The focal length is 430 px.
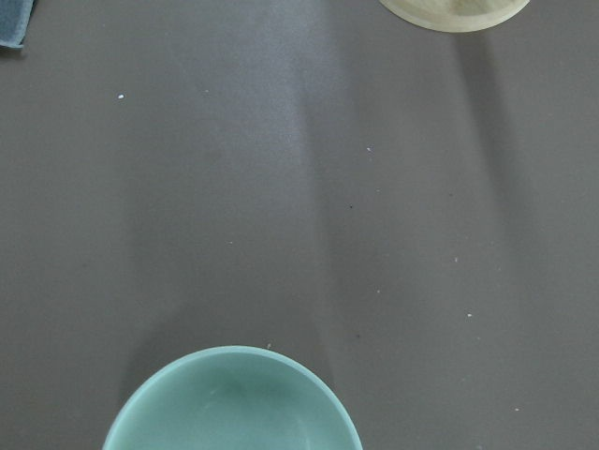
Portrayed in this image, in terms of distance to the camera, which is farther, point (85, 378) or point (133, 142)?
point (133, 142)

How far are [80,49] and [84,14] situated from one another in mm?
29

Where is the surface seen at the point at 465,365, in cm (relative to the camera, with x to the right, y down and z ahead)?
(10.7, 9.2, 28.1)

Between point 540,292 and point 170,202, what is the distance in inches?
10.15

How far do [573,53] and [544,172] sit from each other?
0.099 metres

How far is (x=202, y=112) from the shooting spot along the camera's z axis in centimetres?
31.1

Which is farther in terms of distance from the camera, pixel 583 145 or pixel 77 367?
pixel 583 145

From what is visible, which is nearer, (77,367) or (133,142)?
(77,367)

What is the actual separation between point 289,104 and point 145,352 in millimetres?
196

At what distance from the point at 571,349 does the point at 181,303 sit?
25.9 cm

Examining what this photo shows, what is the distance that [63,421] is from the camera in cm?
27.2

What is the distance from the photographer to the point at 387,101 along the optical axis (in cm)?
31.4

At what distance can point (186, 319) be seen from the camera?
0.932 feet

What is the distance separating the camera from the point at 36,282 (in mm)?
288

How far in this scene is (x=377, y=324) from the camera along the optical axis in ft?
0.936

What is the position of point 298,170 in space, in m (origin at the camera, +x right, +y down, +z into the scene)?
(-0.002, -0.038, 0.304)

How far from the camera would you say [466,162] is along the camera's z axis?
306mm

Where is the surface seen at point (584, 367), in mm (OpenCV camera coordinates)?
(186, 94, 282)

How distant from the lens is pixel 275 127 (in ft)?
1.016

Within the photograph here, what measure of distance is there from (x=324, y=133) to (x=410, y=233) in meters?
0.093

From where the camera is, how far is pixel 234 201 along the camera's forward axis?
0.299m
